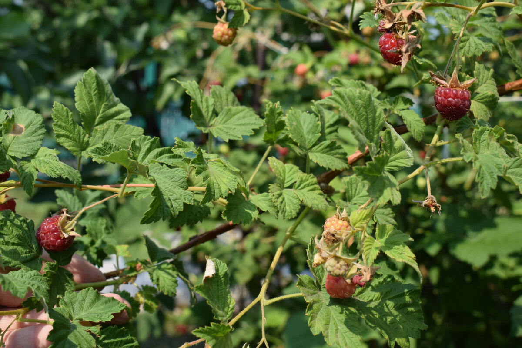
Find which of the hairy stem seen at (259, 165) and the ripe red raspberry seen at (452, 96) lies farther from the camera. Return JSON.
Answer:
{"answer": "hairy stem"}
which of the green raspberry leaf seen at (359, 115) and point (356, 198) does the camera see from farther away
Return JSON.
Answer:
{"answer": "point (356, 198)"}
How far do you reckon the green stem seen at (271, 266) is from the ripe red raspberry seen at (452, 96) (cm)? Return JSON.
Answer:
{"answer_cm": 11.8}
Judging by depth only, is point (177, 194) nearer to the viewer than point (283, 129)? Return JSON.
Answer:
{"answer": true}
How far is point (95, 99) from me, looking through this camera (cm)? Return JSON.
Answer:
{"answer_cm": 32.0}
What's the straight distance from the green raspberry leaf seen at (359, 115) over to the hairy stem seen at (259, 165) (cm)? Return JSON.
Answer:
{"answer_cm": 7.4}
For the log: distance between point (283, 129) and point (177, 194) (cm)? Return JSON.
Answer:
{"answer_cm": 8.2}
